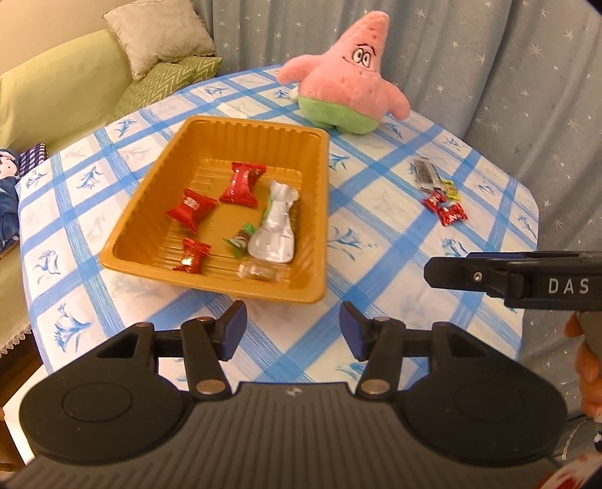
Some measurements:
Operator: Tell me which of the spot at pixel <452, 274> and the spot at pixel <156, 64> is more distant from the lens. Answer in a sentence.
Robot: I'd go with the spot at pixel <156, 64>.
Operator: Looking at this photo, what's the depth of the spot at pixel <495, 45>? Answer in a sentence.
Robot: I'd say 38.4 cm.
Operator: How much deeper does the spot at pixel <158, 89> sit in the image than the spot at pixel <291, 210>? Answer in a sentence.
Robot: My estimate is 48.0 cm.
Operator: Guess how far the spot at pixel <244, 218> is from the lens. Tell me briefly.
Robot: 34.9 cm, roughly.
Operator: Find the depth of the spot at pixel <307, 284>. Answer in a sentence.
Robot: The spot at pixel <307, 284> sits about 23.9 cm away.
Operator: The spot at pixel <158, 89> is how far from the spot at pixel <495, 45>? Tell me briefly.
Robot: About 106.0 cm.
